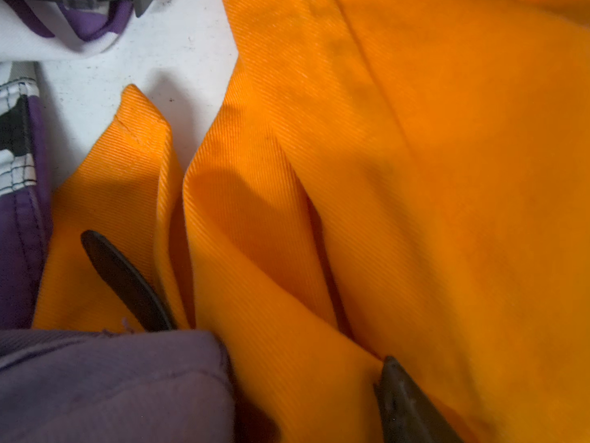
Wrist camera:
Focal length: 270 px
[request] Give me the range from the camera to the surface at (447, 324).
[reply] 8.9 centimetres
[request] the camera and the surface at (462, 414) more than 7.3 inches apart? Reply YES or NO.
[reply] NO
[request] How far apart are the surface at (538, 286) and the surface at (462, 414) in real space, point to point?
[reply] 4.7 centimetres
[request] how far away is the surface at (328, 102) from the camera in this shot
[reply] 10.2 centimetres
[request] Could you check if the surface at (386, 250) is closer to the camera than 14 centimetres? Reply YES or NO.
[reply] YES
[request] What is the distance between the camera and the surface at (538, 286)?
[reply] 8.9 centimetres
